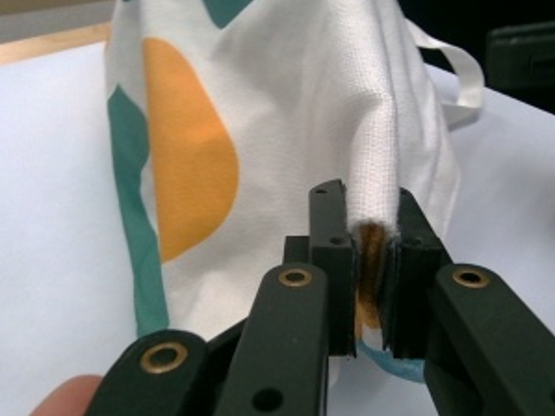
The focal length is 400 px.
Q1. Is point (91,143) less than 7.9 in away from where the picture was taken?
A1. no

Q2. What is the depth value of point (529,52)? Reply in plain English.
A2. The image puts point (529,52) at a depth of 7.8 in.

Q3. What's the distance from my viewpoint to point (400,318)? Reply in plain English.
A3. Point (400,318) sits 3.2 in from the camera.

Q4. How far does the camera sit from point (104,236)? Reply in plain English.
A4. Relative to the camera, point (104,236) sits at a depth of 9.3 in.

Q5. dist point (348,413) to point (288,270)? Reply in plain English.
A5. Point (348,413) and point (288,270) sit about 4.8 in from each other.

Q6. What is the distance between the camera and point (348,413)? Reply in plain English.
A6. The distance from the camera to point (348,413) is 6.6 in.

